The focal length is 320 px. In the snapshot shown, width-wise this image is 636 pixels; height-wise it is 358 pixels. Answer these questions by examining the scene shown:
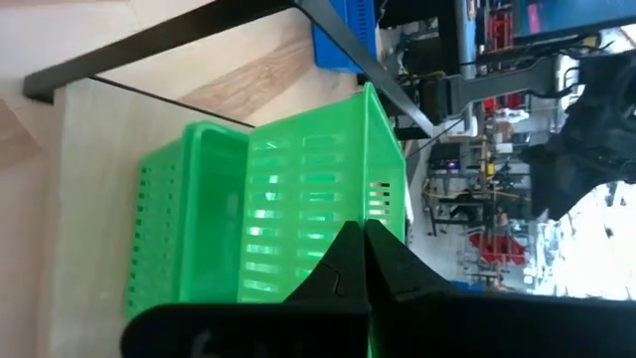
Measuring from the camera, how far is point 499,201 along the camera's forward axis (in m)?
4.423

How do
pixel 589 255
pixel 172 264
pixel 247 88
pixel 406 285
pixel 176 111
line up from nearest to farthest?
pixel 406 285
pixel 172 264
pixel 176 111
pixel 247 88
pixel 589 255

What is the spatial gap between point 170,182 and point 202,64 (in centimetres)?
15.4

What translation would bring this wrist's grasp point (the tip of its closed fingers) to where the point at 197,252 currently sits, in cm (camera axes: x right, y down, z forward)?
(-7.3, 1.7, 5.1)

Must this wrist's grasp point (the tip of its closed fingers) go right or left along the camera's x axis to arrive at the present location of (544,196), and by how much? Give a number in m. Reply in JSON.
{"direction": "right", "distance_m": 0.276}

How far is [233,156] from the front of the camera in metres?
0.180

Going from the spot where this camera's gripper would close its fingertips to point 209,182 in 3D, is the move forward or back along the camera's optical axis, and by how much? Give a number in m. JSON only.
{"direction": "forward", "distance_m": 0.057}

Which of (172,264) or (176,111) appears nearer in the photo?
(172,264)

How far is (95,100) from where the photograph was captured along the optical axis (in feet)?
0.578

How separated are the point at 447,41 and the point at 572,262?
468.6 cm

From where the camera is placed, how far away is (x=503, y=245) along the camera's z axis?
4.598 meters

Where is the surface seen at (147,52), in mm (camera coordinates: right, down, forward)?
(-71, -52, 130)

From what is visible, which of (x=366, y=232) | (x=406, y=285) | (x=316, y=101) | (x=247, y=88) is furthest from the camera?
(x=316, y=101)

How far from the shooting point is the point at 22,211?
0.557 ft

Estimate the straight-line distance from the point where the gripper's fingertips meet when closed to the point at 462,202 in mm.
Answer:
5000

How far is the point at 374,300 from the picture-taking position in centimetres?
7.8

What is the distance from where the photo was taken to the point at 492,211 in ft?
14.741

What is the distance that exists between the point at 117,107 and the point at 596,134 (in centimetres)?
47.0

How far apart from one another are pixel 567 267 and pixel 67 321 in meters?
5.390

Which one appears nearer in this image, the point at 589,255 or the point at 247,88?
the point at 247,88

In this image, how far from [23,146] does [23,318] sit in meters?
0.091

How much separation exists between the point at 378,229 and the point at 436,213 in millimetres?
5091

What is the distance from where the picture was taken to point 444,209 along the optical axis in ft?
15.752

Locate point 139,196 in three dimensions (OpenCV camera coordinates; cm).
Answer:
(-11.2, 1.0, 19.7)

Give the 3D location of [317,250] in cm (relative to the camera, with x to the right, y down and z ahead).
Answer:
(-0.2, 2.7, 12.8)

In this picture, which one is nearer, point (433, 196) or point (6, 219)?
point (6, 219)

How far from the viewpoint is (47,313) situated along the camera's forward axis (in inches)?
6.87
